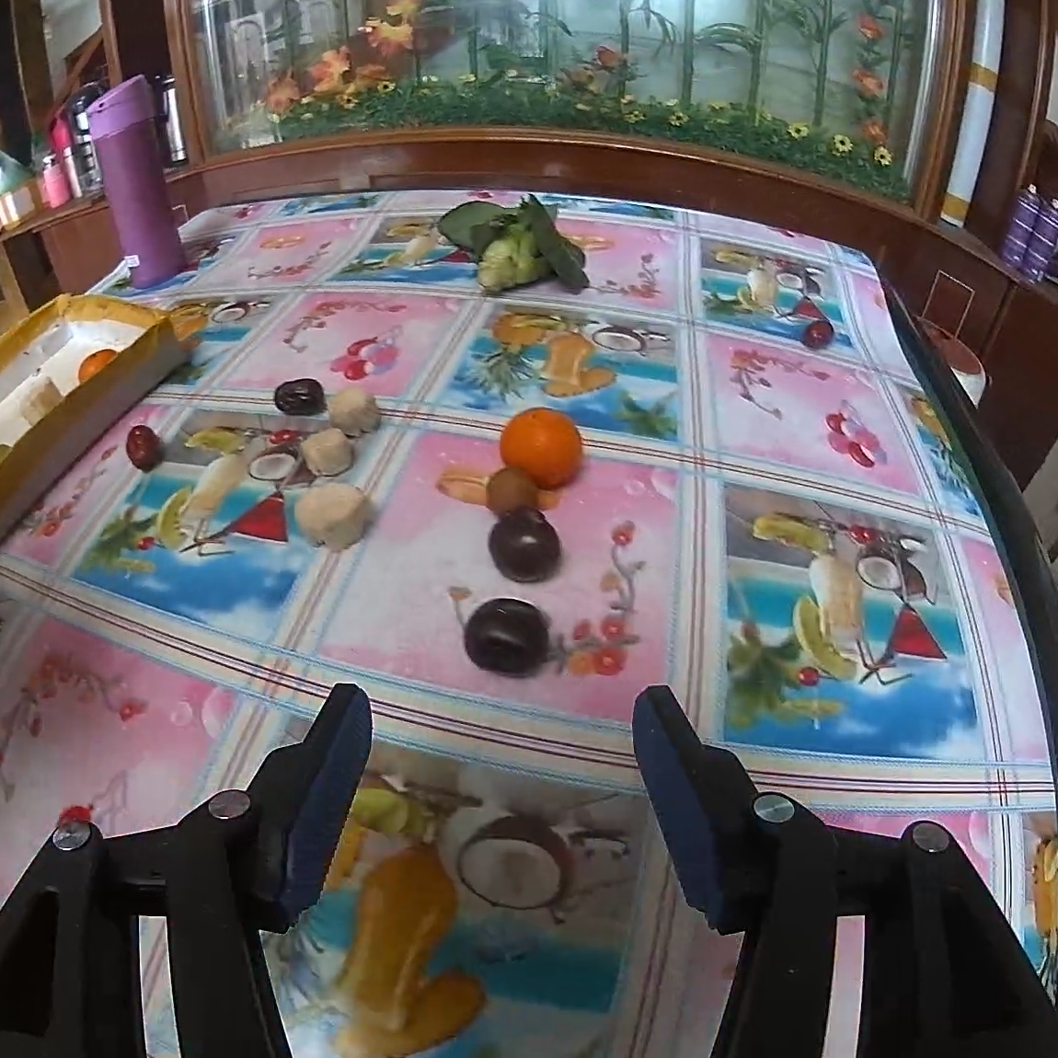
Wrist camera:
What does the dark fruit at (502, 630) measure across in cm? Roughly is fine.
3 cm
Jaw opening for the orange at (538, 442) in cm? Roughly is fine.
4 cm
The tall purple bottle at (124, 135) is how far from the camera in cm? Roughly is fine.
32 cm
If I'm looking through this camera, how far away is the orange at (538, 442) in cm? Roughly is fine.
23 cm
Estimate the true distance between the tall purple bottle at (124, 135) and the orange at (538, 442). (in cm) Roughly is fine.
50 cm
